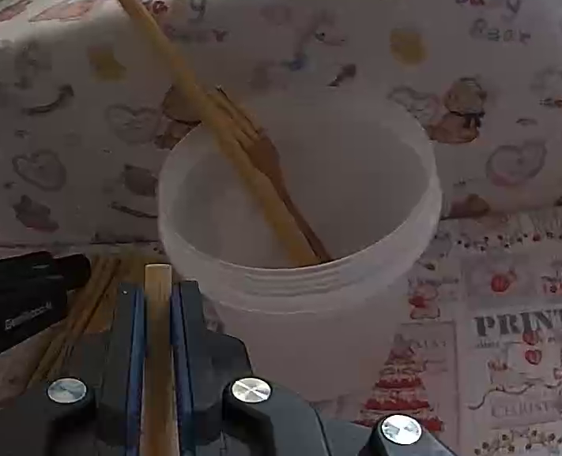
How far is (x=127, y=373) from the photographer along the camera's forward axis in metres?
0.083

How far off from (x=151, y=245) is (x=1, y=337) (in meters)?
0.144

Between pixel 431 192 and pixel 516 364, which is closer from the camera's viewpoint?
pixel 431 192

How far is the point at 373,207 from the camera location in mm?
195

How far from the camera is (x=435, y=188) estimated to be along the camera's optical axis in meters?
0.152

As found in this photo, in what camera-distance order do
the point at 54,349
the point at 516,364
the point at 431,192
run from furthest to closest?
the point at 54,349 > the point at 516,364 > the point at 431,192

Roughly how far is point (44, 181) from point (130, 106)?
8.5 cm

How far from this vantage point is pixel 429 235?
0.481 feet

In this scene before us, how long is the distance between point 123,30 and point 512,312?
0.225 m

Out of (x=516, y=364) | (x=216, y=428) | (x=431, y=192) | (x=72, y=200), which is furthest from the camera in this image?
(x=72, y=200)

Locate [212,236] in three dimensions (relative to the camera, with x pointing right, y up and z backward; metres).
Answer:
(-0.026, -0.003, -0.184)

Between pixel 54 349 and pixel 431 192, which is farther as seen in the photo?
pixel 54 349

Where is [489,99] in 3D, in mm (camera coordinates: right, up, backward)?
(101, 56, -209)

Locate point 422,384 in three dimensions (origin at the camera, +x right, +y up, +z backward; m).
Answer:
(0.066, -0.070, -0.206)

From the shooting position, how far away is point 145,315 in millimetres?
108

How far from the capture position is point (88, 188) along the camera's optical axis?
0.260m

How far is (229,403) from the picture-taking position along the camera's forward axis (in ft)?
0.261

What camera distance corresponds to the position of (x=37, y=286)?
16.8 cm

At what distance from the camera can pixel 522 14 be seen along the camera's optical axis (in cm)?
17.5

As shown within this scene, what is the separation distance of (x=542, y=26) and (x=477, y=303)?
131mm

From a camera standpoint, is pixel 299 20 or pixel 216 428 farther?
pixel 299 20

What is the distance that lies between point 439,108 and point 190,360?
17.5 centimetres

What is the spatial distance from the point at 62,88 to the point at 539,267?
0.261 metres
